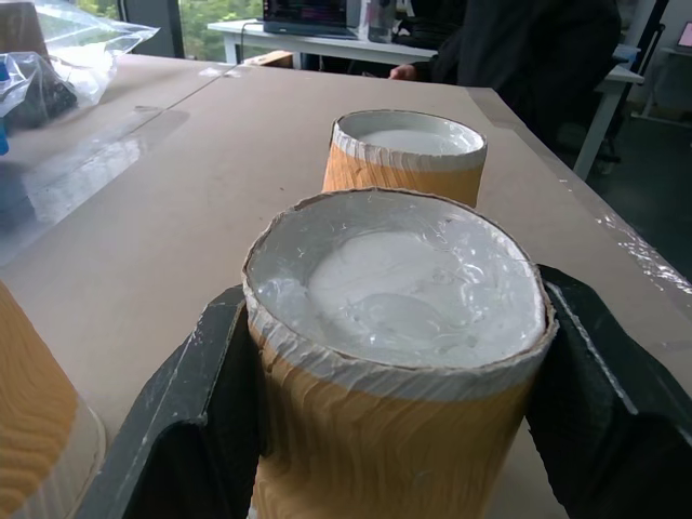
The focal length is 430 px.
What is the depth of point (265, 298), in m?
0.068
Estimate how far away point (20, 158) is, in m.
0.302
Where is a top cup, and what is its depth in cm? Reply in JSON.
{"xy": [385, 148], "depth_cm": 13.2}
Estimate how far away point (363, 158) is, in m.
0.136
